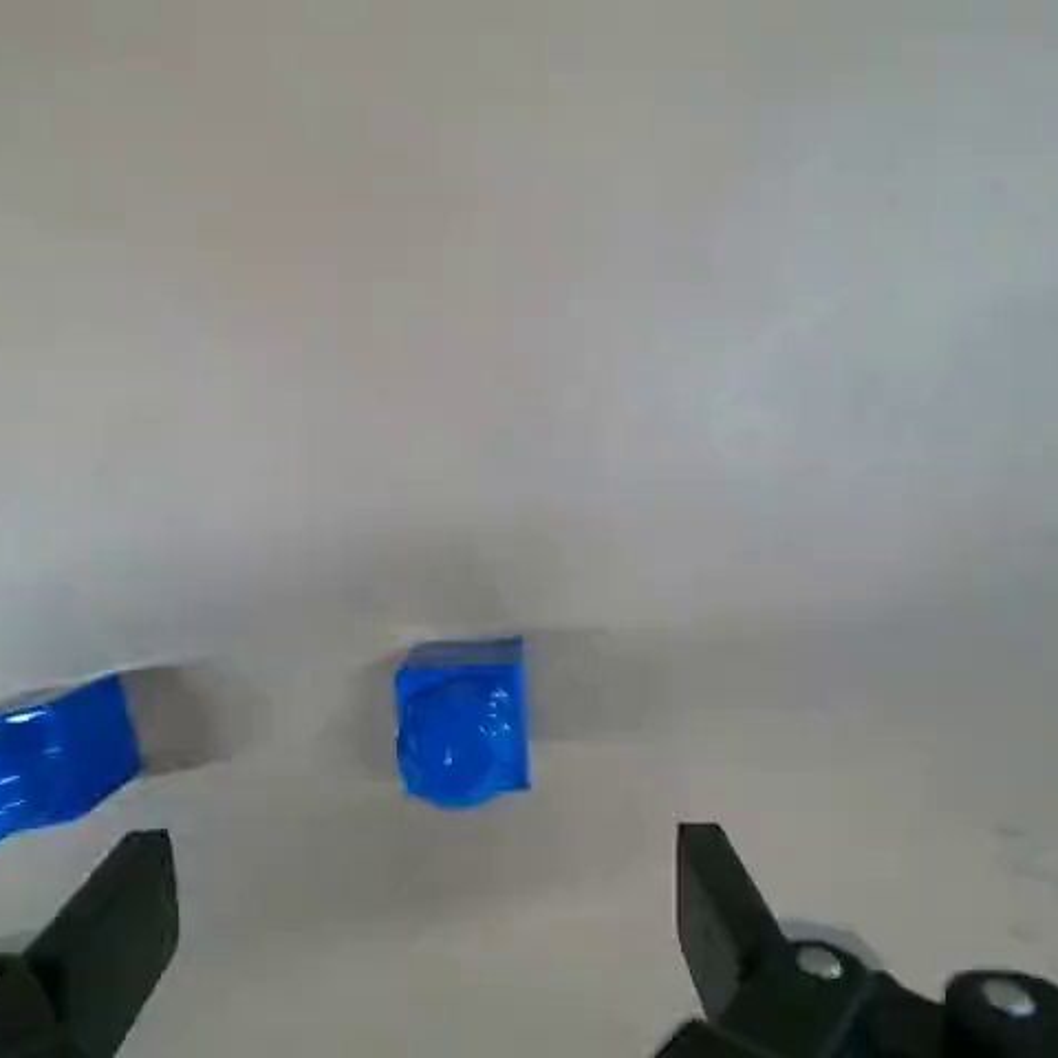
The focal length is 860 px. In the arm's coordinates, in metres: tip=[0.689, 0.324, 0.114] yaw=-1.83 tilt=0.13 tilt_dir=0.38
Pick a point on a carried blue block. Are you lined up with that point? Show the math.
Carried blue block: at (461, 743)
Spot straight below the gripper: (468, 740)
Gap right in the image ~ -0.002 m
Gap up in the image ~ -0.001 m
Image right, in the arm's axes = (cos(yaw), sin(yaw)) = (cos(-1.83), sin(-1.83)) = (-0.256, -0.967)
Image up, in the arm's axes = (-sin(yaw), cos(yaw)) = (0.967, -0.256)
Move = gap right * image right + gap up * image up = -0.002 * (-0.256, -0.967) + (-0.001) * (0.967, -0.256) = (0.000, 0.002) m
New position = tip + move = (0.689, 0.324) + (0.000, 0.002) = (0.689, 0.326) m
Length of the move = sqrt(0.000**2 + 0.002**2) = 0.002 m
Lined up (within 0.02 m)? 0.002 < 0.02, so yes
